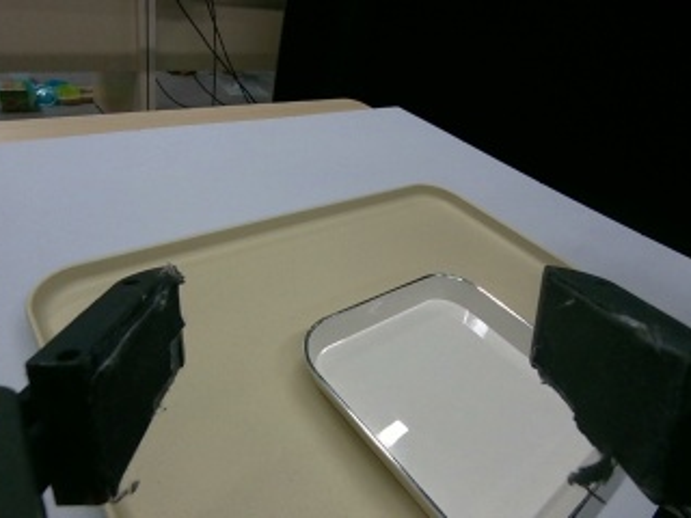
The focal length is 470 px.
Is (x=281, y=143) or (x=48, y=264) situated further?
(x=281, y=143)

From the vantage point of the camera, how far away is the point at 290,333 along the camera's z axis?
29.7cm

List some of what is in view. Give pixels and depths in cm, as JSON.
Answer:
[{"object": "dish", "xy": [452, 378], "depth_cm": 29.9}]

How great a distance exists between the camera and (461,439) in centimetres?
26.2

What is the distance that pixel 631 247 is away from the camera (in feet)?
1.603

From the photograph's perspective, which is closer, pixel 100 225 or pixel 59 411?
pixel 59 411

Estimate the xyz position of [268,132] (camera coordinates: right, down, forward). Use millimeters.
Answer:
(-94, -153, 565)

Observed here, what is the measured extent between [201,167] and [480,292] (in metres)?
0.289

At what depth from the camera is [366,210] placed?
1.478ft

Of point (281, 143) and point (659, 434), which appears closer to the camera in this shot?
point (659, 434)

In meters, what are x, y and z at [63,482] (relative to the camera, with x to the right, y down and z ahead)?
(-0.041, 0.032, 0.065)

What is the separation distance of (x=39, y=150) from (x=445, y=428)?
1.368 ft

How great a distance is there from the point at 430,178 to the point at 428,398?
329mm

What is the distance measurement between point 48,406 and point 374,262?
1.084ft

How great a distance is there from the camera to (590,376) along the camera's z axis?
0.083 meters

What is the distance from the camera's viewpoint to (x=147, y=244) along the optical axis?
0.343 metres

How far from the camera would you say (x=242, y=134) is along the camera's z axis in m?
0.541

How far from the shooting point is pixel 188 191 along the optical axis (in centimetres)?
41.7
